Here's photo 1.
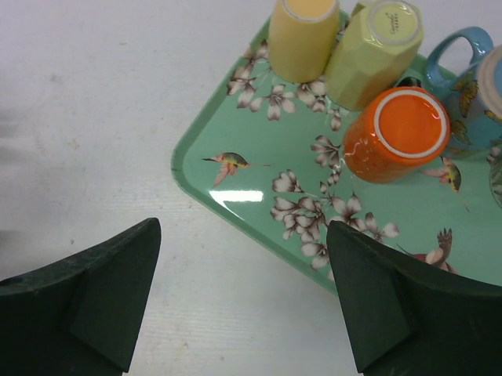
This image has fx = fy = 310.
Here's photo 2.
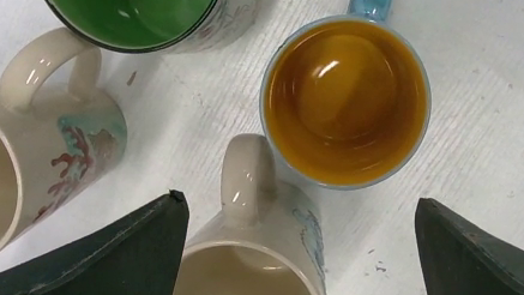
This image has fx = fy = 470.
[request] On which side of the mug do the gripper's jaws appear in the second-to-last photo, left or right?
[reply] Left.
